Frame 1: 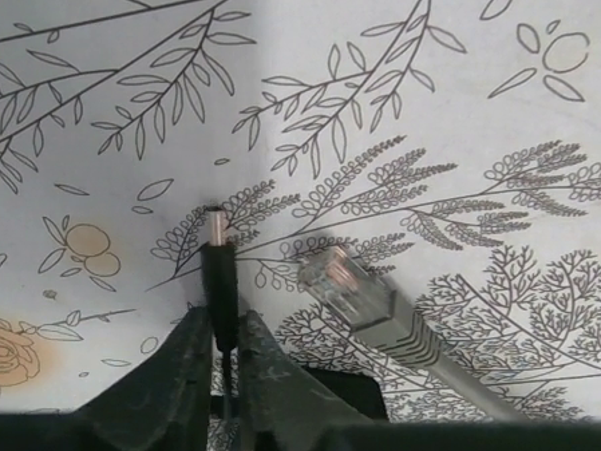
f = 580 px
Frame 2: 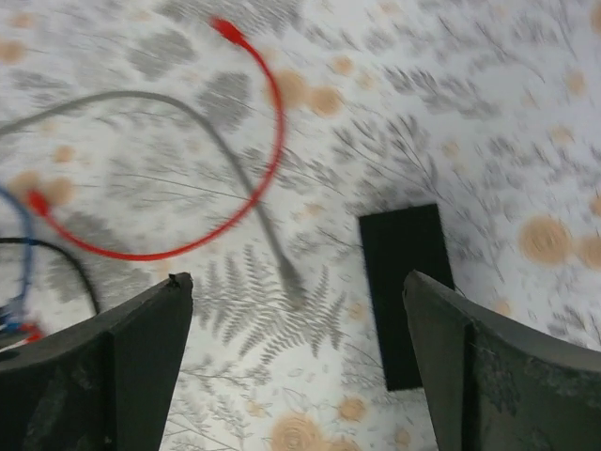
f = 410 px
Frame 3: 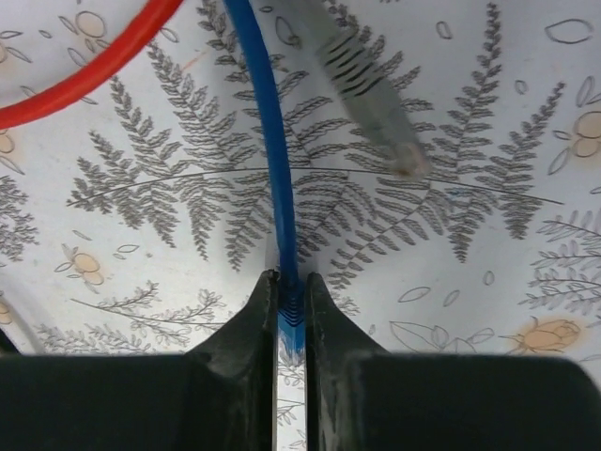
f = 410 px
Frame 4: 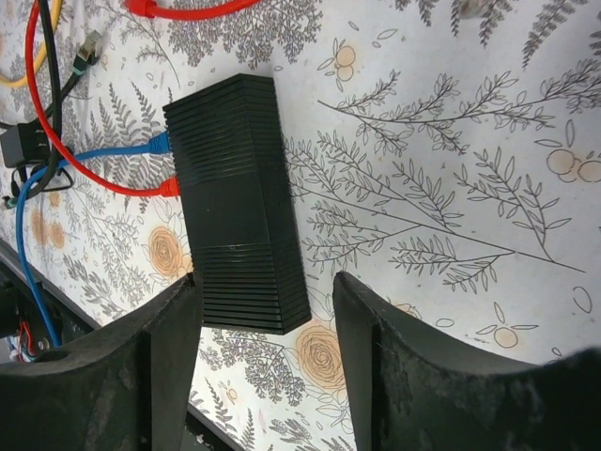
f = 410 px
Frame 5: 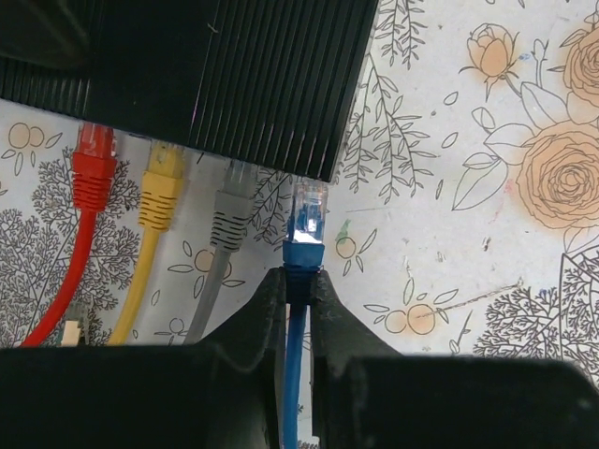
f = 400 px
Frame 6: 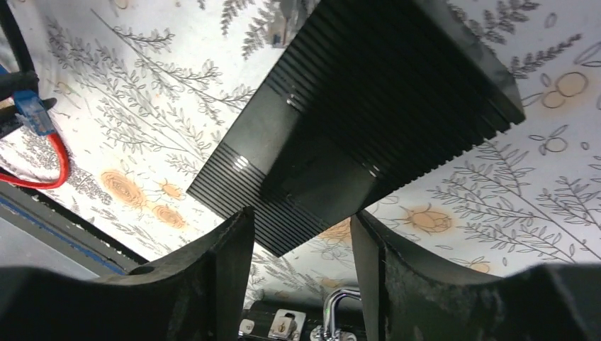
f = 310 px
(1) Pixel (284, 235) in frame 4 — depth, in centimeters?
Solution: Estimated at 22.3 cm.
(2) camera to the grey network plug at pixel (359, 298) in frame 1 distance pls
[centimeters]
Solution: Somewhere near 13.5 cm.
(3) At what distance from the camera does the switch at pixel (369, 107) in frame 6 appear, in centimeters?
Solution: That's 9.9 cm.
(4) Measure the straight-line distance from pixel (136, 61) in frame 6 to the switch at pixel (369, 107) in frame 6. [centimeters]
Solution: They're about 12.5 cm apart.
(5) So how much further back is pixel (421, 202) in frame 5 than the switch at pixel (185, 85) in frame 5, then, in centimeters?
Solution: I'd say 2.3 cm.
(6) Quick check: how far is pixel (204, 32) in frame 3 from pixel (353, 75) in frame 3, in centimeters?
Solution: About 4.1 cm, straight-line.
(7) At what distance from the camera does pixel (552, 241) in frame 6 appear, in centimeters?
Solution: Close to 14.4 cm.
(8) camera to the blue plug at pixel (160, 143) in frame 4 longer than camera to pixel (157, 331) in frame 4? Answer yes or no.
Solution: yes
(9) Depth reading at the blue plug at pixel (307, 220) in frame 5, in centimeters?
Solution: Approximately 13.8 cm.
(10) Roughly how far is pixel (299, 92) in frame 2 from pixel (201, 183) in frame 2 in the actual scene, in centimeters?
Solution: Approximately 12.6 cm.
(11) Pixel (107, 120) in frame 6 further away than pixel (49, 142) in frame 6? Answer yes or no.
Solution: no
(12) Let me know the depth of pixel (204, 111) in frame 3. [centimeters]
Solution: 12.0 cm from the camera.
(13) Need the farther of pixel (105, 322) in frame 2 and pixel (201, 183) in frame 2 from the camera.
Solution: The farther one is pixel (201, 183) in frame 2.
